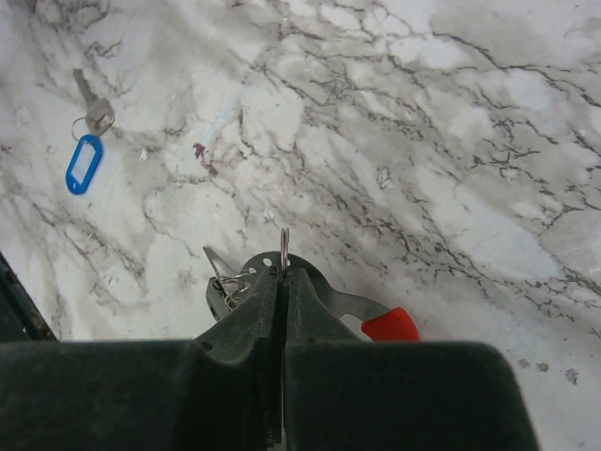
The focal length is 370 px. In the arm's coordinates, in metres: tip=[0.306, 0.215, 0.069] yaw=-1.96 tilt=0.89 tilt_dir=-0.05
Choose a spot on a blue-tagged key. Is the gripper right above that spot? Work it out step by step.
Blue-tagged key: at (84, 163)
Going straight down, the gripper lands at: (331, 259)
Gap right in the picture ≈ -0.185 m
Gap up in the picture ≈ 0.064 m
Picture right, in the arm's axes = (cos(yaw), sin(yaw)) = (cos(-1.96), sin(-1.96)) = (-0.379, -0.925)
Picture up, in the arm's axes = (-sin(yaw), cos(yaw)) = (0.925, -0.379)
Move = gap right * picture right + gap up * picture up = -0.185 * (-0.379, -0.925) + 0.064 * (0.925, -0.379) = (0.129, 0.147) m
Target = tip + move = (0.306, 0.215) + (0.129, 0.147) = (0.435, 0.362) m
Distance to move = sqrt(0.129^2 + 0.147^2) = 0.196 m
Lined up (within 0.02 m)? 0.196 >= 0.02, so no
